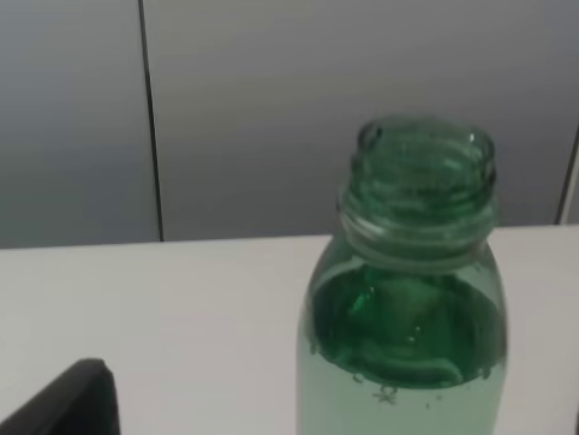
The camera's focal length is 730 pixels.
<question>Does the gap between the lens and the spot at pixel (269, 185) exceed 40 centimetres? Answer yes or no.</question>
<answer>yes</answer>
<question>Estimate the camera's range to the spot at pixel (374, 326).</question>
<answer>20.5 centimetres</answer>
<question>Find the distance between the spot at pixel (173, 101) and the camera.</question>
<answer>59.5 centimetres</answer>
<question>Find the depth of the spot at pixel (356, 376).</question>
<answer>21.2 centimetres</answer>
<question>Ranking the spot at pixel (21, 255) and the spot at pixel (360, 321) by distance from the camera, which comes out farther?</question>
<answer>the spot at pixel (21, 255)</answer>
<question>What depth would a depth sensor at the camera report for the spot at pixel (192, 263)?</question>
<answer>52.6 centimetres</answer>
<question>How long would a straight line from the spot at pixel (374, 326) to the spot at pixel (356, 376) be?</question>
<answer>1.8 centimetres</answer>
